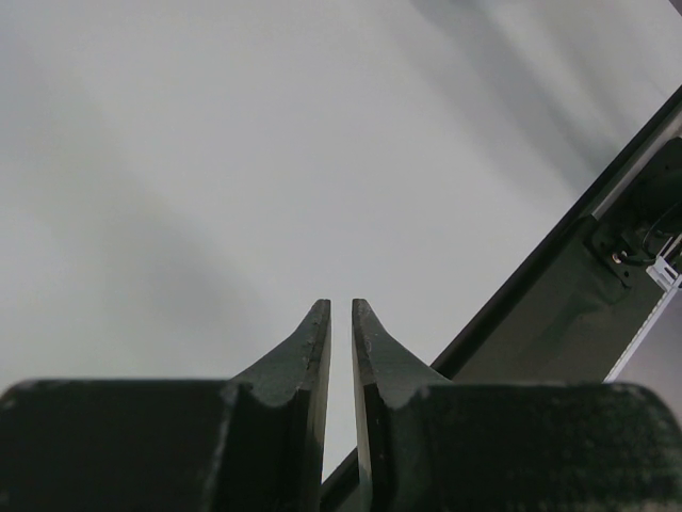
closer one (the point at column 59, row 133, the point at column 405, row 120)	the point at column 59, row 133
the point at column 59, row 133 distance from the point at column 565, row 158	471 mm
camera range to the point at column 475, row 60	434 mm
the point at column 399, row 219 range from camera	380 mm
